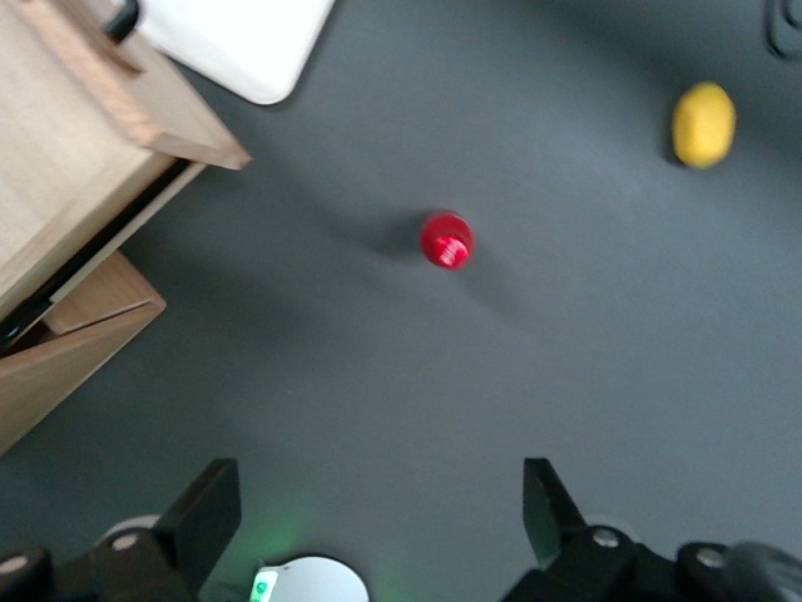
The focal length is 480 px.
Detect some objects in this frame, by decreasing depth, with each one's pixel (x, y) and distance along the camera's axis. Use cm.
white tray: [258, 50], 53.6 cm
yellow lemon: [704, 117], 50.4 cm
wooden drawer cabinet: [55, 343], 42.5 cm
red bottle: [447, 240], 39.6 cm

